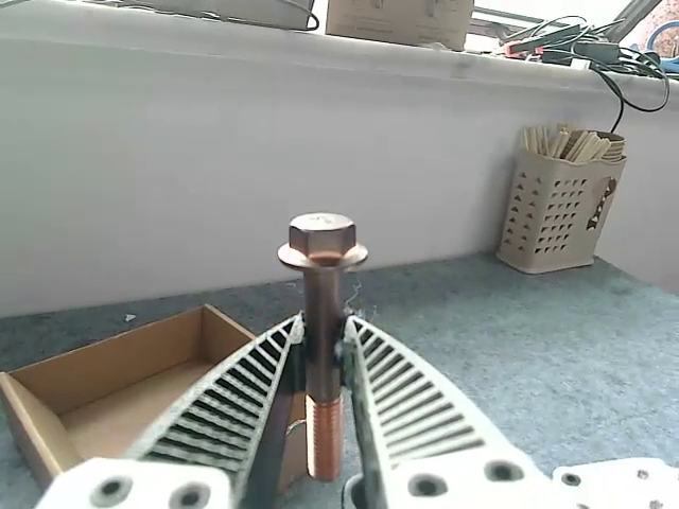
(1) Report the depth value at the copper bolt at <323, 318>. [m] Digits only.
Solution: 0.12
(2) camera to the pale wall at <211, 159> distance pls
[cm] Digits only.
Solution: 47
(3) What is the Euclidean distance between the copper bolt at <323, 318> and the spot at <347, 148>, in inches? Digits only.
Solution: 17
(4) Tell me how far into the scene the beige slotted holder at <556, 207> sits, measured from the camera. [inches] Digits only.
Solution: 25
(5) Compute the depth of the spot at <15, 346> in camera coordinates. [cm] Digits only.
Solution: 41
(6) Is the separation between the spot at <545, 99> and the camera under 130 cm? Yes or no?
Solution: yes
